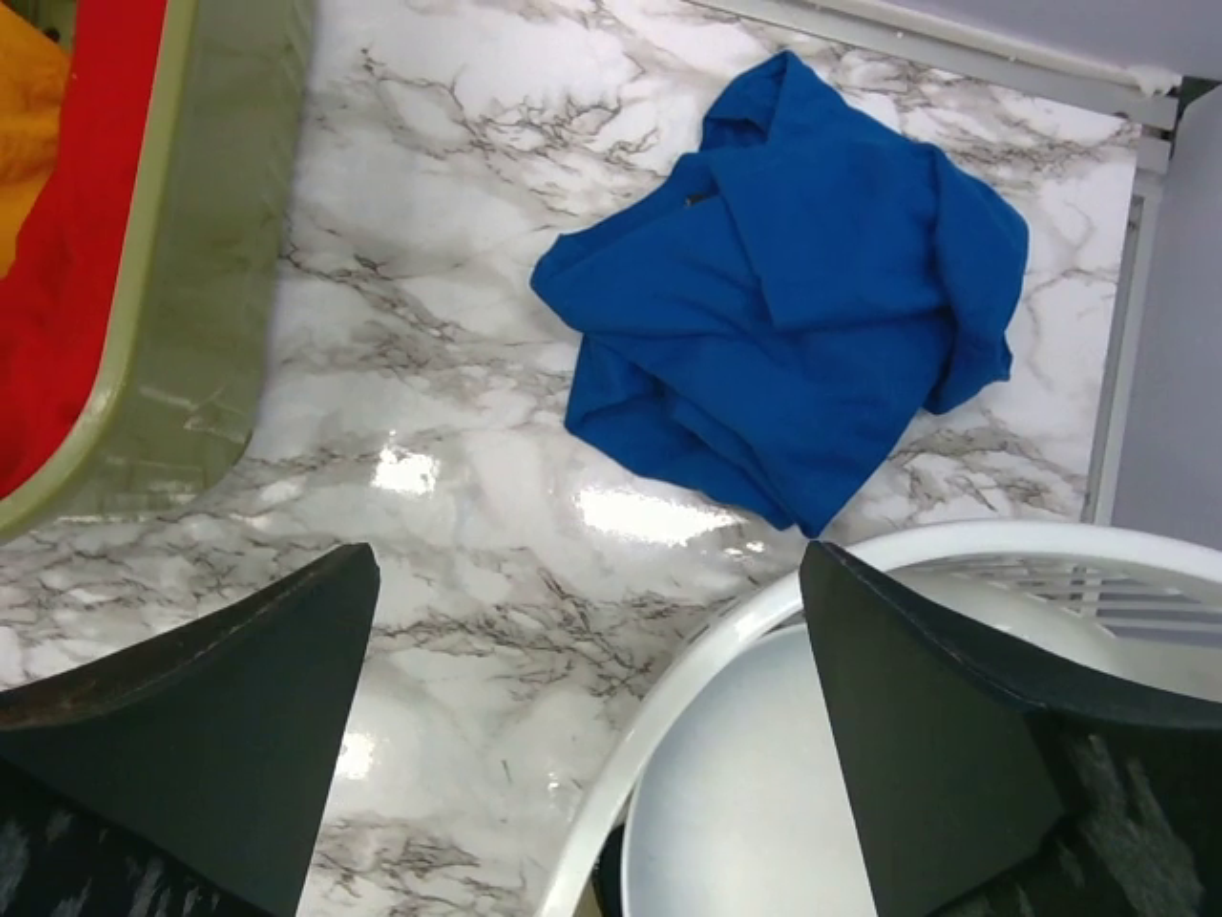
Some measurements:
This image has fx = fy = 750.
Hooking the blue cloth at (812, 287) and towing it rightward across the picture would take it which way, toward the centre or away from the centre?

away from the centre

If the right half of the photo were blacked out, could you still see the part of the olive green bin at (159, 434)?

yes

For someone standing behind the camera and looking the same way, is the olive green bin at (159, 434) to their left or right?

left

